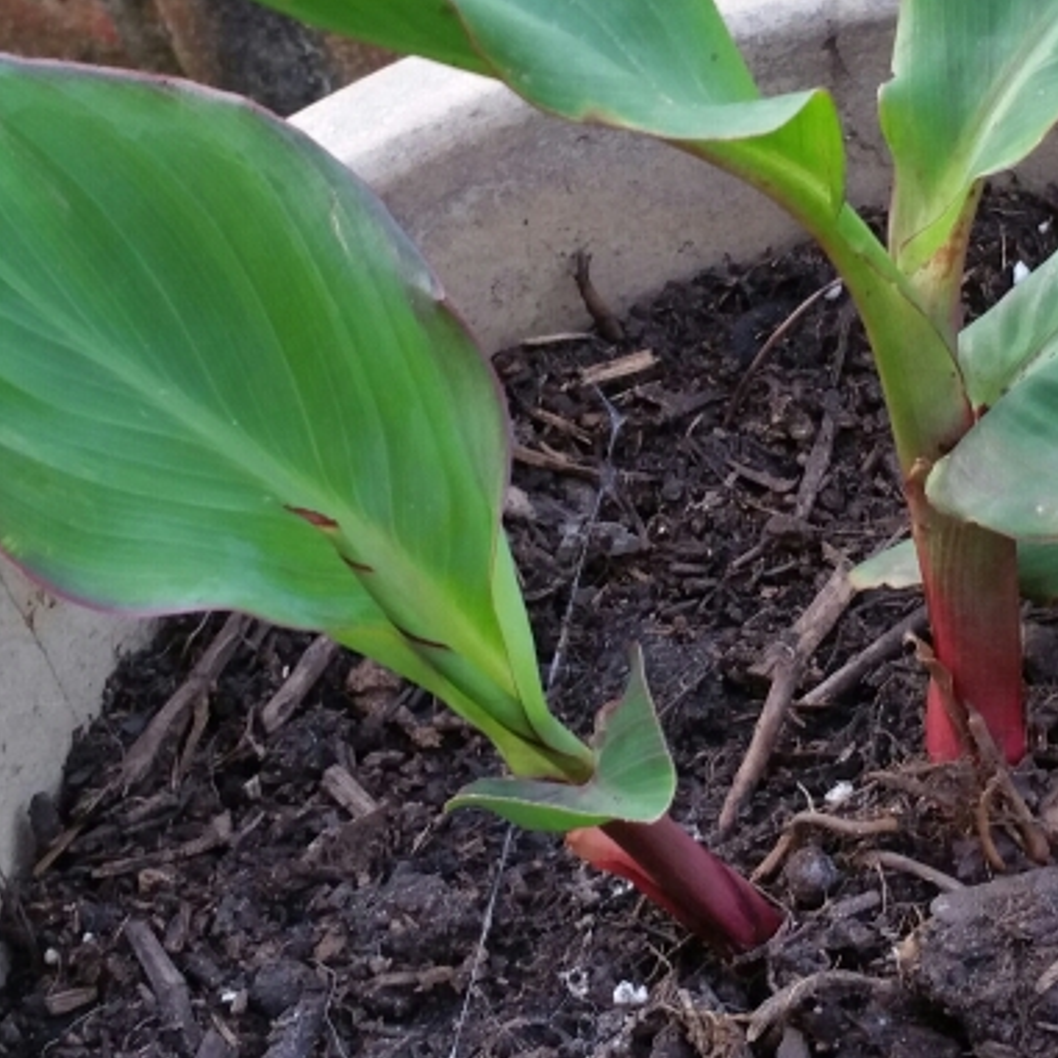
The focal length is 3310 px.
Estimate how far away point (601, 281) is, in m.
0.864
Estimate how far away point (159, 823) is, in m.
0.765
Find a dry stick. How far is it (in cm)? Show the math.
Location: (784, 687)
Opposite edges: (720, 837), (842, 559)
Apparent size = sqrt((842 - 720)**2 + (837 - 559)**2) = 304 px
Physical size ~ 7.0 cm
Distance = focal length * physical size / apparent size = 3310 * 7.0 / 304 = 76.2 cm
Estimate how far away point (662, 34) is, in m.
0.603
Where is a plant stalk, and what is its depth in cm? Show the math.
Location: (970, 628)
Opposite edges: (928, 465), (1006, 762)
Apparent size = sqrt((1006 - 928)**2 + (762 - 465)**2) = 307 px
Physical size ~ 6.3 cm
Distance = focal length * physical size / apparent size = 3310 * 6.3 / 307 = 67.9 cm
